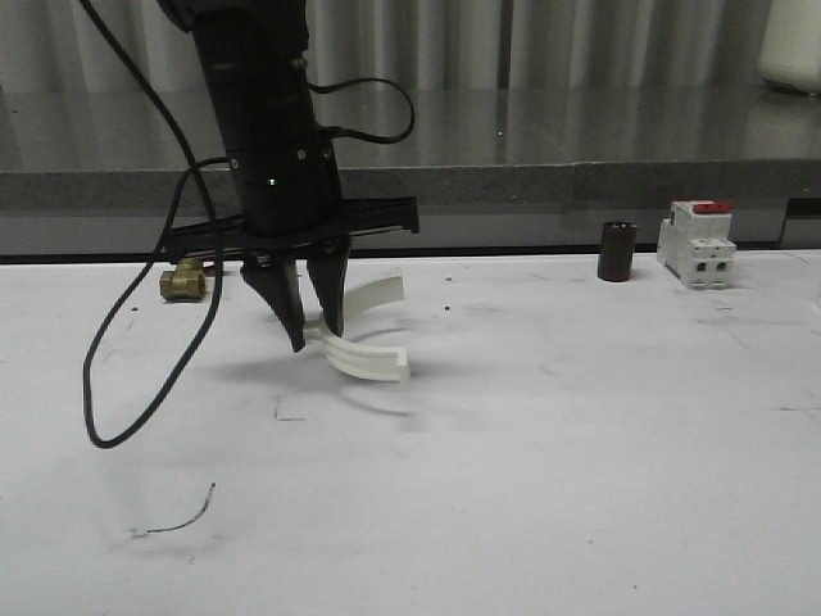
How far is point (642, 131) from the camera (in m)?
1.31
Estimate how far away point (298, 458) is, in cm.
36.8
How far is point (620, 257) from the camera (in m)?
0.58
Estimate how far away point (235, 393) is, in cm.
43.1
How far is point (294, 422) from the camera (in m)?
0.40
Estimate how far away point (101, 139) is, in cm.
126.0
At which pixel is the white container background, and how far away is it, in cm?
(790, 51), 101.4 cm
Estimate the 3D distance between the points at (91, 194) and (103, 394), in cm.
27.8
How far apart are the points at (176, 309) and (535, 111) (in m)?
0.94
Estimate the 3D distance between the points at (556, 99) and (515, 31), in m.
0.17
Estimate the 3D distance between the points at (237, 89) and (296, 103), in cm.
3.3
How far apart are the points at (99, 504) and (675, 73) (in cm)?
129.2
